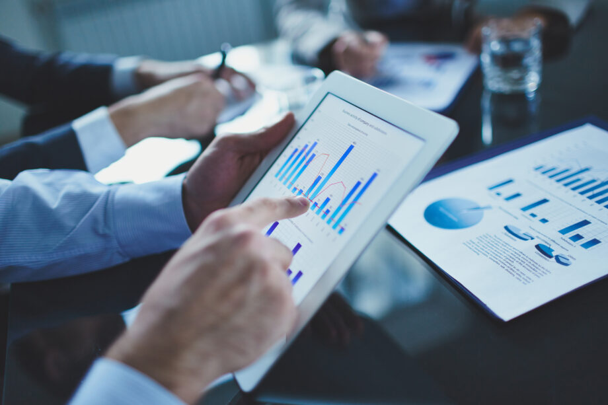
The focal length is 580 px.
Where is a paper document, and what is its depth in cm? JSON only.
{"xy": [425, 73], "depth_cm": 76.7}
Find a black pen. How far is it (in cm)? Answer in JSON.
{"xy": [224, 56], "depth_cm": 80.0}
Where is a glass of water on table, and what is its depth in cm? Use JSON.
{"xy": [512, 55], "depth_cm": 69.6}
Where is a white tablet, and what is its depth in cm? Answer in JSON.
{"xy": [342, 185], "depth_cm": 46.4}
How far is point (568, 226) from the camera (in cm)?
48.3
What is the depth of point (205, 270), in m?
0.407
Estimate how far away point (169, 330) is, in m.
0.396
